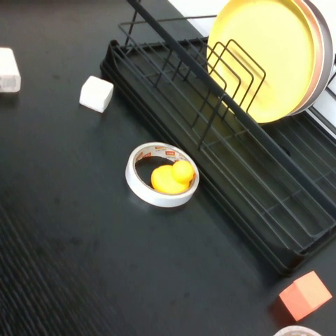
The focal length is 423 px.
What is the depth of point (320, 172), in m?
0.689
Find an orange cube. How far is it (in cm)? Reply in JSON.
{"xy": [304, 295], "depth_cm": 49.1}
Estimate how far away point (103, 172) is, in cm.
52.3
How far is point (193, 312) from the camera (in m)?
0.457
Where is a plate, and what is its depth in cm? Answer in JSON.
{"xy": [269, 49], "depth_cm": 66.3}
